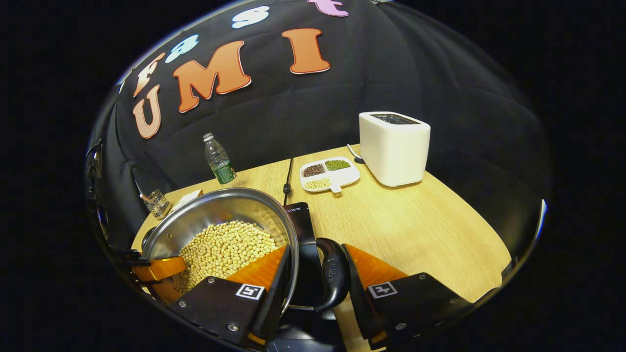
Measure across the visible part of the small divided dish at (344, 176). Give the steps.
True span ≈ 15.4 cm
Edges: (301, 181), (358, 170)
Span in the image = √((358 − 301)² + (181 − 170)²) = 58 px
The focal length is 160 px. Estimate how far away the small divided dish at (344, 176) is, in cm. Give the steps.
Distance from the camera = focal length × true span / span in the image = 160 × 15.4 / 58 = 42.5 cm
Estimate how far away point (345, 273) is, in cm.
10.2
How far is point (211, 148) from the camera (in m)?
0.361
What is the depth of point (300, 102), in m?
0.532
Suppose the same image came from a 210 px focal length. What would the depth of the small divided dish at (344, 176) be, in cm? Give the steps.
Distance from the camera = focal length × true span / span in the image = 210 × 15.4 / 58 = 55.8 cm
